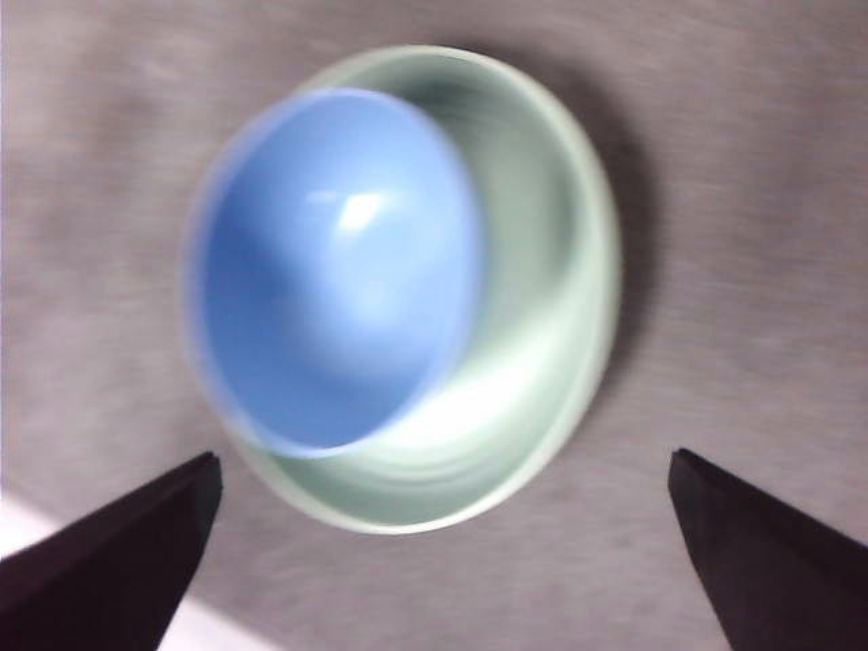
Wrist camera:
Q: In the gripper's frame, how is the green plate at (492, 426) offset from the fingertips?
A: right: 0.8 inches, down: 2.4 inches and forward: 4.7 inches
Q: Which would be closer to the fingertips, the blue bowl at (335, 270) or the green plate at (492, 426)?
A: the green plate
